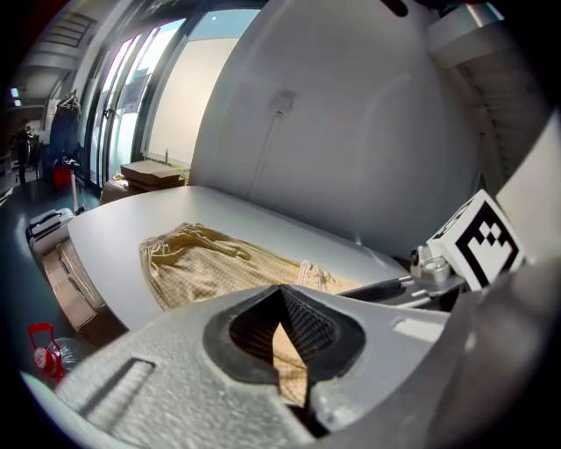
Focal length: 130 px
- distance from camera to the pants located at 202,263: 19.6 centimetres
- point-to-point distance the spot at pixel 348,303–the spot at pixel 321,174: 63.2 centimetres
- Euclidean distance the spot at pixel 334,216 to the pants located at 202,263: 64.5 centimetres
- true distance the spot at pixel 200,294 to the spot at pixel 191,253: 8.4 centimetres
